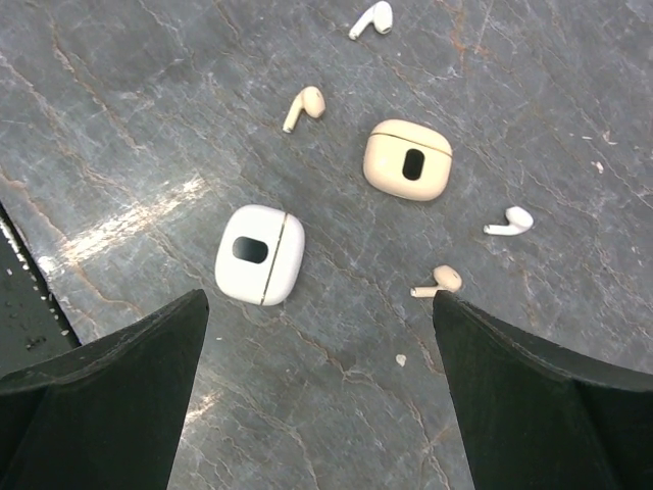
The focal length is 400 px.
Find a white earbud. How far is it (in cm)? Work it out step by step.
Pixel: (520, 219)
Endpoints: (497, 234), (527, 212)
Apparent size = √((527 - 497)² + (234 - 212)²) = 37 px
Physical size ≈ 2.3 cm
Distance from the camera = focal length · physical size / apparent size = 400 · 2.3 / 37 = 24.9 cm
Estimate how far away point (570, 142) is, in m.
0.285
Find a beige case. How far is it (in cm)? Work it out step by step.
Pixel: (406, 165)
Endpoints: (366, 150), (449, 170)
Apparent size = √((449 - 366)² + (170 - 150)²) = 85 px
Physical size ≈ 5.1 cm
Distance from the camera = focal length · physical size / apparent size = 400 · 5.1 / 85 = 24.0 cm
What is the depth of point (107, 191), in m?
0.223
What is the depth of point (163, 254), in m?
0.225
